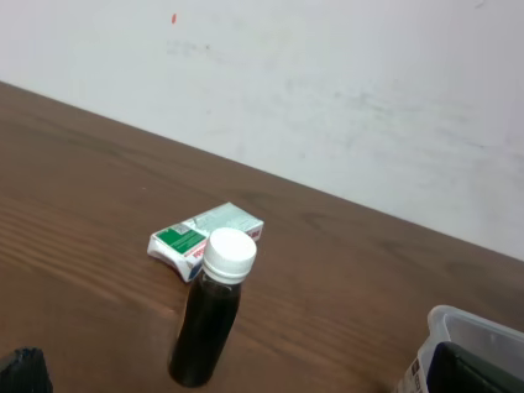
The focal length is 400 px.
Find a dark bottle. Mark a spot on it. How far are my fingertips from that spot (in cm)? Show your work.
Where the fingertips would meet: pixel (225, 365), depth ≈ 9.5 cm
Dark bottle: pixel (230, 251), depth ≈ 23.0 cm
Forward = object depth - fingertip depth = 23.0 - 9.5 = 13.5 cm
Right of the fingertips ≈ 0.2 cm
Down from the fingertips ≈ -1.8 cm
Total distance = √(forward² + right² + down²) = √(13.5² + 0.2² + (-1.8)²) = 13.6 cm
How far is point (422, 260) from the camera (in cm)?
52.7
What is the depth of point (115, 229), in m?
0.402
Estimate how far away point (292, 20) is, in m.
0.514
